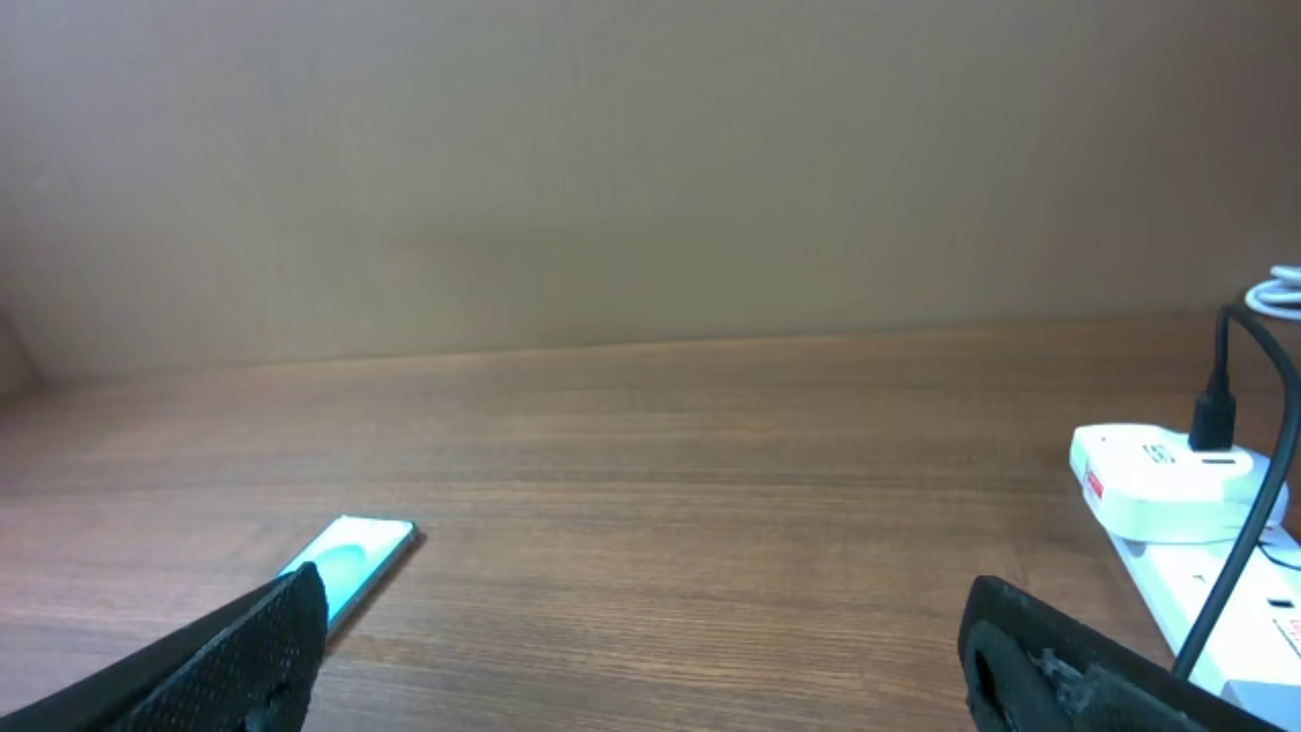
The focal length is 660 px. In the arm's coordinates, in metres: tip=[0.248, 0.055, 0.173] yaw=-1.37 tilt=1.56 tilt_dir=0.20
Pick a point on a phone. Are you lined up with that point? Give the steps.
Phone: pixel (358, 547)
Going straight down, the gripper lands: below the picture
Offset right in the picture ≈ -0.213 m
Offset up in the picture ≈ 0.254 m
Picture right, in the arm's axes = (cos(yaw), sin(yaw)) = (cos(-1.37), sin(-1.37)) = (0.199, -0.980)
Picture up, in the arm's axes = (-sin(yaw), cos(yaw)) = (0.980, 0.199)
Move = offset right · picture right + offset up · picture up = -0.213 · (0.199, -0.980) + 0.254 · (0.980, 0.199) = (0.207, 0.259) m
New position = tip + move = (0.248, 0.055) + (0.207, 0.259) = (0.455, 0.314) m
Length of the move = √(0.207² + 0.259²) = 0.332 m
Lined up (within 0.02 m)? 0.332 ≥ 0.02, so no
